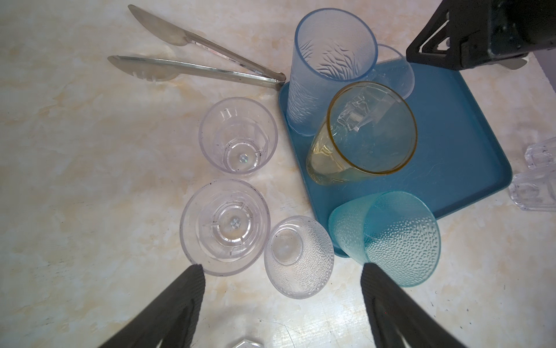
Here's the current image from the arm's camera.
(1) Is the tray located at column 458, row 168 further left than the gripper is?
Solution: no
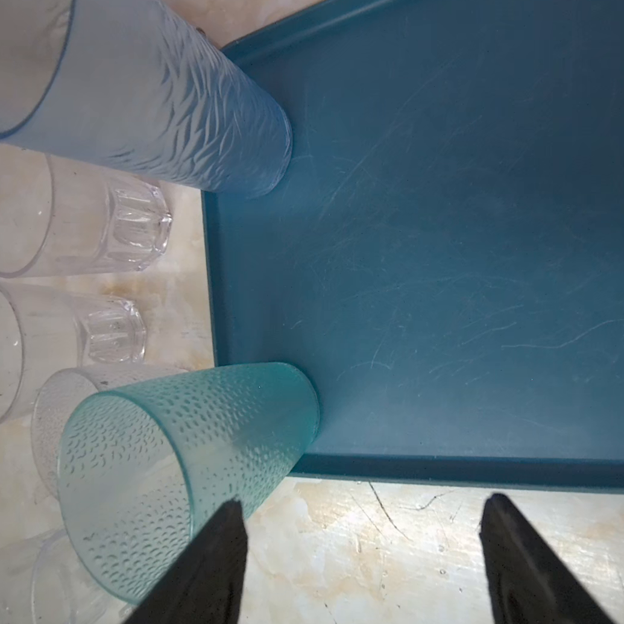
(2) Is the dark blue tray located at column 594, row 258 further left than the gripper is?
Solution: no
